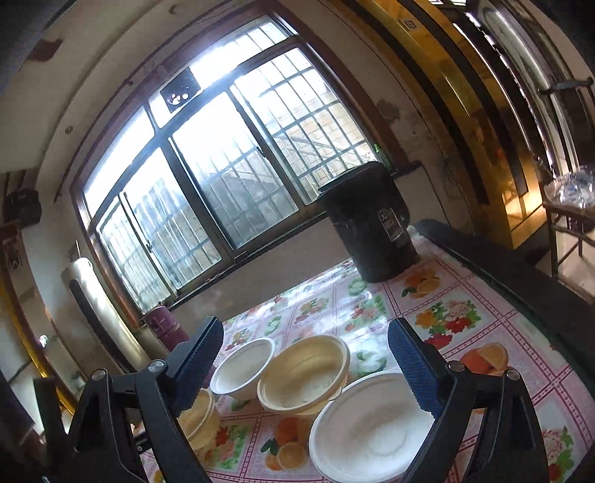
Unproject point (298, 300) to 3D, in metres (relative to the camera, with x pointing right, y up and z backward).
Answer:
(-0.012, -0.129, -0.662)

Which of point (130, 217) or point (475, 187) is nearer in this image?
point (475, 187)

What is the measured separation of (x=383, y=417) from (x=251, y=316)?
601mm

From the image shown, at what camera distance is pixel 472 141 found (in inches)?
34.94

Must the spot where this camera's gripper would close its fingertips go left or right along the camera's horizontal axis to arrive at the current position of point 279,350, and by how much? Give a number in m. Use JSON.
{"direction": "left", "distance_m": 0.052}

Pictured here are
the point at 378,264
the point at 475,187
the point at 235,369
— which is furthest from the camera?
the point at 475,187

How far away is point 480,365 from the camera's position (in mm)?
179

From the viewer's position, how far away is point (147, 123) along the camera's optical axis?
1347mm

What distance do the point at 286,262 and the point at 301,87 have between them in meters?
1.245

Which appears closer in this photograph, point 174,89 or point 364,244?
point 364,244

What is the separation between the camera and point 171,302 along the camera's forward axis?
1719 mm

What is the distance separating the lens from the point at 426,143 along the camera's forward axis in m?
1.151

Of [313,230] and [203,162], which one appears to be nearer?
[313,230]

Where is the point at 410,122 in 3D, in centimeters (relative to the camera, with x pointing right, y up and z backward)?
(66.5, 82.5, -112.5)

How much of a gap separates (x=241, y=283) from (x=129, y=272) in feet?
4.448

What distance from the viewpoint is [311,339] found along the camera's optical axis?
13.94 inches

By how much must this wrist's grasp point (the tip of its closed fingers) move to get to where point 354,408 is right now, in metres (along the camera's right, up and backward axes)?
(0.057, -0.135, -0.083)

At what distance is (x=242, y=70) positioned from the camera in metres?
1.211

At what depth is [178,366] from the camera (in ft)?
0.225

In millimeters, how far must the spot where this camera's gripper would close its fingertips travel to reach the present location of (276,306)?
602

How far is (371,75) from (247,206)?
1.265 metres

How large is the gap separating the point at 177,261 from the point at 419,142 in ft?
6.565

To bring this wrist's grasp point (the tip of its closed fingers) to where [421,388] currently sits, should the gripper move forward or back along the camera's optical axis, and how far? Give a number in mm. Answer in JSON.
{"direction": "back", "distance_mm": 61}

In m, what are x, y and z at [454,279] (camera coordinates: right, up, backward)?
(0.265, -0.040, -0.338)

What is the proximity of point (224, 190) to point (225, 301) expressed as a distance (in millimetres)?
811

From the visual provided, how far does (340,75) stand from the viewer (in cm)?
108.2

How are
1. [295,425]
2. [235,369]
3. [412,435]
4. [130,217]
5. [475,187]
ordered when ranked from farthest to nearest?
[130,217]
[475,187]
[235,369]
[295,425]
[412,435]
